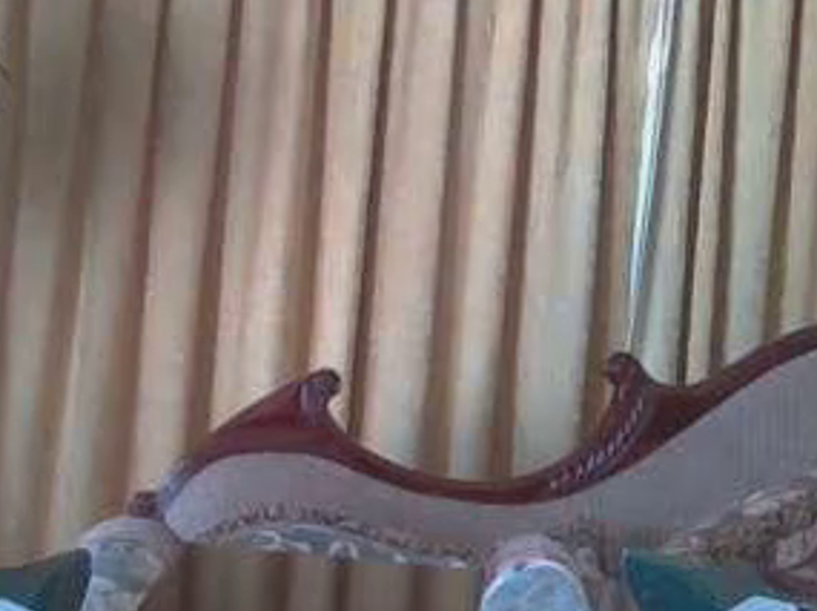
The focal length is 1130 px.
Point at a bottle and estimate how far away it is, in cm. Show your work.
Location: (537, 603)
Endpoints: (483, 602), (589, 602)
Size in the image = 589 - 483 = 106 px
Real size ≈ 6.5 cm
Depth = focal length × real size / size in the image = 1130 × 6.5 / 106 = 69.3 cm
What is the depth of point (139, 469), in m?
2.681
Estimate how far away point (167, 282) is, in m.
2.691
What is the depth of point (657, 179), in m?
2.637
